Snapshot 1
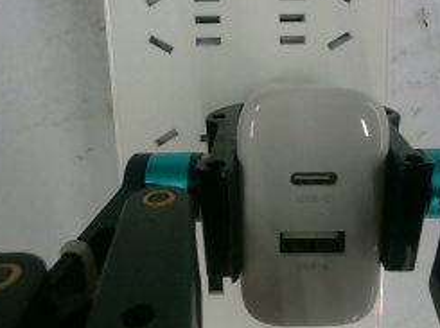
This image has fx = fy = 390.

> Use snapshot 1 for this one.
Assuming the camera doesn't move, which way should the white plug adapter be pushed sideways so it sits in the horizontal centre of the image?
left
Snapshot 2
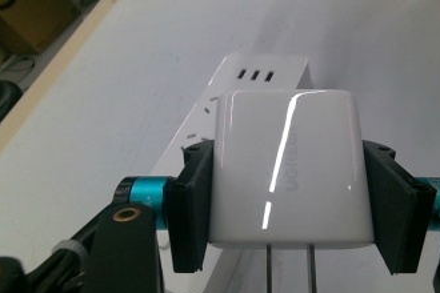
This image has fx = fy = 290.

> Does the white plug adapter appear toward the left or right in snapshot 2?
right
